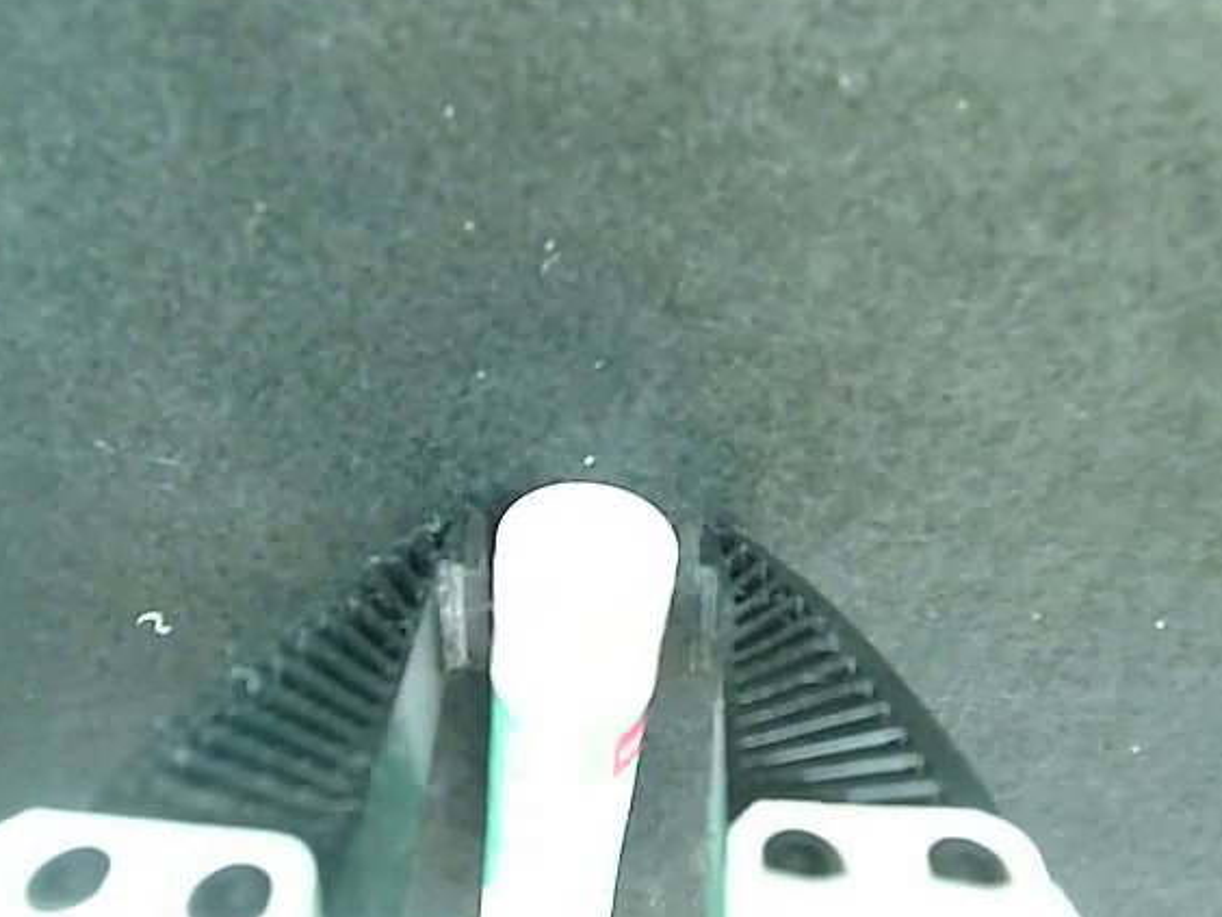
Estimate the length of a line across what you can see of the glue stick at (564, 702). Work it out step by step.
True size ≈ 1.9 cm
Edges: (492, 700), (646, 706)
Apparent size = √((646 − 492)² + (706 − 700)²) = 154 px
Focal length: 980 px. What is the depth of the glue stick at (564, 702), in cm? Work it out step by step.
Depth = focal length × true size / apparent size = 980 × 1.9 / 154 = 12.1 cm
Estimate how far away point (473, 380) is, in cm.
12.5
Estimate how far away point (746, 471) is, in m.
0.13
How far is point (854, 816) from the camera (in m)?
0.08
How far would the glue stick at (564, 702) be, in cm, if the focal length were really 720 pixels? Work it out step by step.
Depth = focal length × true size / apparent size = 720 × 1.9 / 154 = 8.9 cm
